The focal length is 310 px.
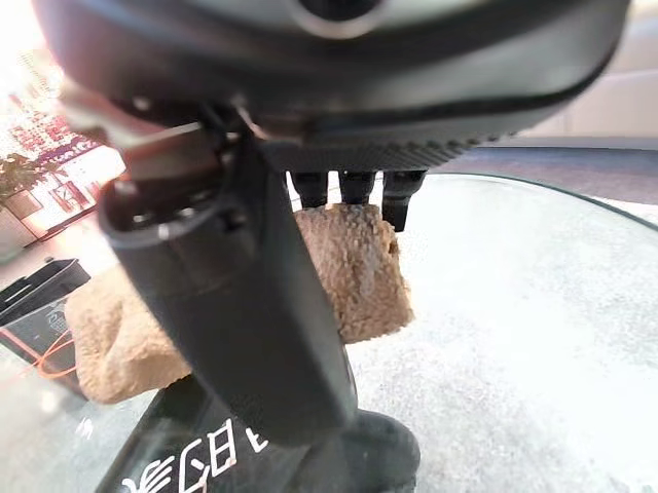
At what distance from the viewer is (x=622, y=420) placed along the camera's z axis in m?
0.37

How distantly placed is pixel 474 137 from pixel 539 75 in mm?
14

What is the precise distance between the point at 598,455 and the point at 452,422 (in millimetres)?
160

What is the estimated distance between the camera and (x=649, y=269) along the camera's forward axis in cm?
51.0

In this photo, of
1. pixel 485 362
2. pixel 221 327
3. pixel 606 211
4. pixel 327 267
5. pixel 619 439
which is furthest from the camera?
pixel 606 211

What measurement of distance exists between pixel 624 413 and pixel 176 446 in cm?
49.8

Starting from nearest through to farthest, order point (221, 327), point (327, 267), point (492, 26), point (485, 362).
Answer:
point (492, 26)
point (221, 327)
point (327, 267)
point (485, 362)

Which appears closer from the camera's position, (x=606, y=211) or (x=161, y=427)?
(x=161, y=427)

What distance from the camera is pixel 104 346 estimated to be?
0.17 meters

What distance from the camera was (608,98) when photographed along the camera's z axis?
66.4cm

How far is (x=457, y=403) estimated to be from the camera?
0.45 metres

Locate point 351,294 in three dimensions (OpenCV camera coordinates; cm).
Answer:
(0.8, 1.3, 10.4)

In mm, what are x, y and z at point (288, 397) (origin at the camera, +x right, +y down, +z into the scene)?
(-10, 36, 78)

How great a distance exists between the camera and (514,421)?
40.9 cm

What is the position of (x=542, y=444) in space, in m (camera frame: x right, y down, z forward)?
(0.264, 0.232, 0.379)

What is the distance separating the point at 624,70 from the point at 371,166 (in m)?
0.86

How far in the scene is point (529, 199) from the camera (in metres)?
0.80

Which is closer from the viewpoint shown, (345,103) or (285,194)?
(345,103)

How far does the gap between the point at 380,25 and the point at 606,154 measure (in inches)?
41.32

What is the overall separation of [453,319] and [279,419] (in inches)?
22.06

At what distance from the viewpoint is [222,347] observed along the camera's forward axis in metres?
0.07

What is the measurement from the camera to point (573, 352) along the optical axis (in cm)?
45.4

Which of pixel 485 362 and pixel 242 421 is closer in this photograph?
pixel 242 421
